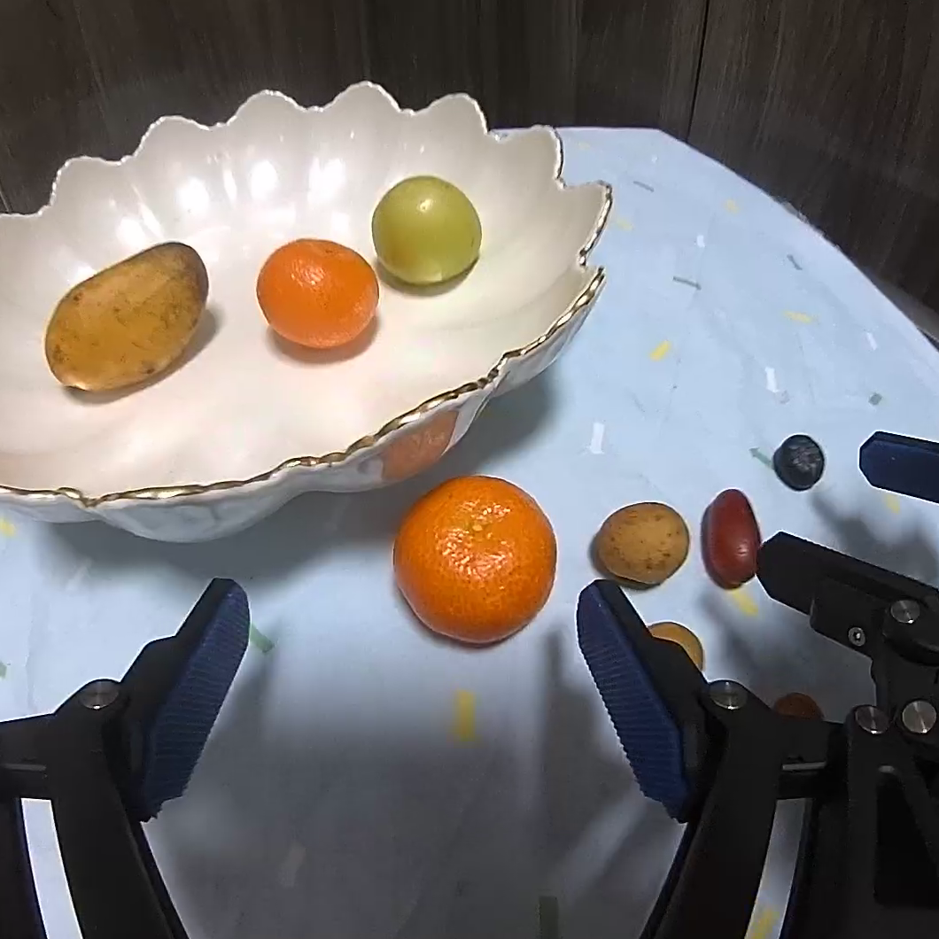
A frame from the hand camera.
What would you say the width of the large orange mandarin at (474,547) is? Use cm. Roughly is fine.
4
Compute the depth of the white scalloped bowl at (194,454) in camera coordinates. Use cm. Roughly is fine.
18
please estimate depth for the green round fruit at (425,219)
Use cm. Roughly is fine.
21
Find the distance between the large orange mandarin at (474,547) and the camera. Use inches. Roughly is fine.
5
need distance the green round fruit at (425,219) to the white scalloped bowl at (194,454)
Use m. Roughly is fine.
0.13
